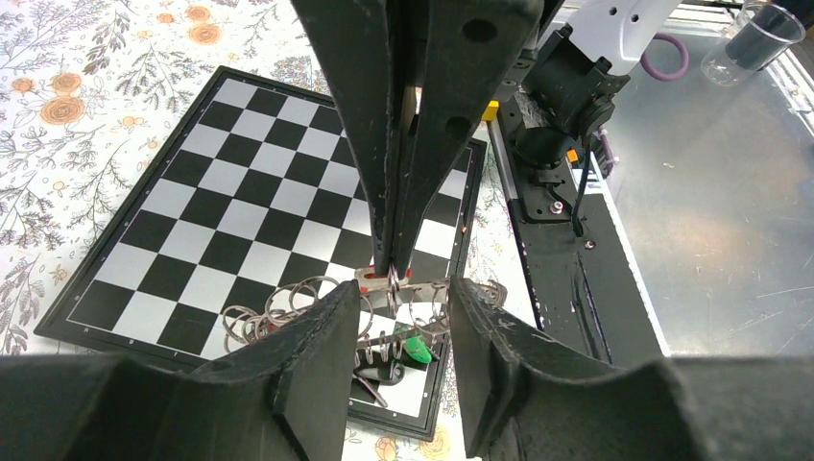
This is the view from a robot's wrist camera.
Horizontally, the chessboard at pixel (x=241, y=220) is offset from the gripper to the left.
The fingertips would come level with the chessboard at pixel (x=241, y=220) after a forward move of 172 millimeters.
